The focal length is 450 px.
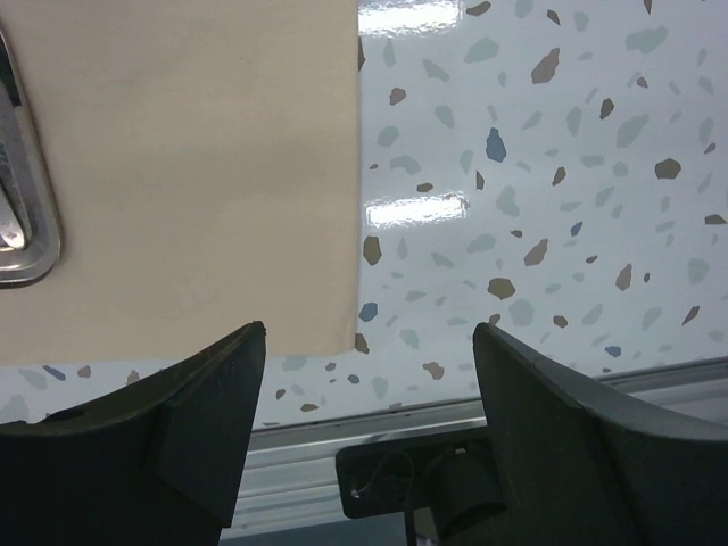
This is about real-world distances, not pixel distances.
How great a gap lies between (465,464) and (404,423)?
5.6 cm

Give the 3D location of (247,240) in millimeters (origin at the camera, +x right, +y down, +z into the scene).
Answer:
(-80, -25, 285)

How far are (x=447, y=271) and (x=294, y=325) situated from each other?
11.3 centimetres

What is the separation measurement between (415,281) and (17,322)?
26.4 centimetres

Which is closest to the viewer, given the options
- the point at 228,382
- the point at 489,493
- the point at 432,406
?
the point at 228,382

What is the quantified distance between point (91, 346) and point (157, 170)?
5.23 inches

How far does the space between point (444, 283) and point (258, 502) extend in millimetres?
240

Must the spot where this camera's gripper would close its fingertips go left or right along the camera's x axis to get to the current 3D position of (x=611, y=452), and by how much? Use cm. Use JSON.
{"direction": "right", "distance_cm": 3.6}

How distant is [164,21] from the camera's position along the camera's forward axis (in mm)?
235

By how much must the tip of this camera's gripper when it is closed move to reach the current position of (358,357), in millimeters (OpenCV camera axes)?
(-9, 39, 181)

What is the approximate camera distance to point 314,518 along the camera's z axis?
38.3 cm

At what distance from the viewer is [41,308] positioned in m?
0.286

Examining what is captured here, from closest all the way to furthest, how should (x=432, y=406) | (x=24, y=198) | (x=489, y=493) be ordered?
(x=24, y=198) < (x=489, y=493) < (x=432, y=406)

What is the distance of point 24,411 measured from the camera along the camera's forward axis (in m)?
0.317

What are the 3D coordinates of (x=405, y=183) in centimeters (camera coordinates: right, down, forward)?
(2.1, -6.1, 28.5)

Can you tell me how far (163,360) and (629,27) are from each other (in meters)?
0.367

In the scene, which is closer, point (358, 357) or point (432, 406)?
point (358, 357)

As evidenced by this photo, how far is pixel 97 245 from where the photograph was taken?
0.901ft

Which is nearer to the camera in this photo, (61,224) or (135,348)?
(61,224)

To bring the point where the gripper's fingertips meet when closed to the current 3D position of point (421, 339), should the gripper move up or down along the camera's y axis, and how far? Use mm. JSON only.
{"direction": "down", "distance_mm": 26}

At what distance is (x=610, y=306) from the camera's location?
0.337m

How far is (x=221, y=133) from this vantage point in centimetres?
25.9

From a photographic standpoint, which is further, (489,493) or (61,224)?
(489,493)

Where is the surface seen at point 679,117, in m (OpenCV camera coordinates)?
(0.199, -0.106, 0.287)

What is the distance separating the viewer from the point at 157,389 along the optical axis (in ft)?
0.289

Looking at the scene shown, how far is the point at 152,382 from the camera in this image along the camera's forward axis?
0.092 meters

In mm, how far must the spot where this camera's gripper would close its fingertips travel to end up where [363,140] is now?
160
